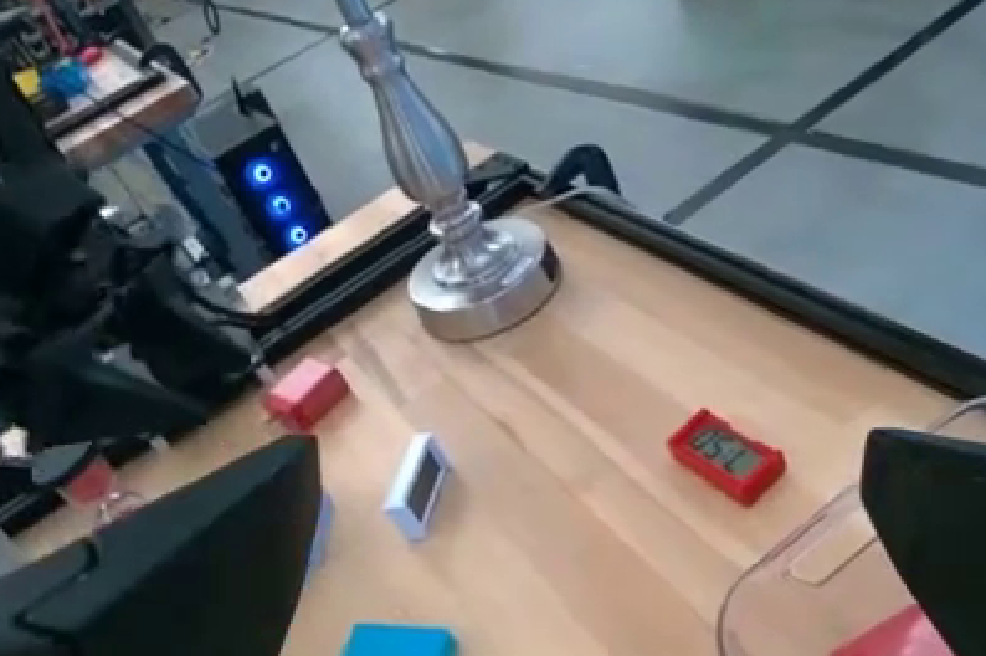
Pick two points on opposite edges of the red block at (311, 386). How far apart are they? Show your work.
Actual size ≈ 6.0 cm
Endpoints: (278, 421), (332, 366)
Size in the image = √((332 − 278)² + (421 − 366)²) = 77 px
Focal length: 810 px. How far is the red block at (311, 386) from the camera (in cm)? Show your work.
Distance = focal length × actual size ÷ size in the image = 810 × 6.0 ÷ 77 = 63.1 cm
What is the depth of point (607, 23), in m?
3.521
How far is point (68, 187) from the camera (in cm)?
39.6
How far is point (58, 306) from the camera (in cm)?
39.5
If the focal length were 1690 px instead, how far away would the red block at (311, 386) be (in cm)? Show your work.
Distance = focal length × actual size ÷ size in the image = 1690 × 6.0 ÷ 77 = 131.7 cm
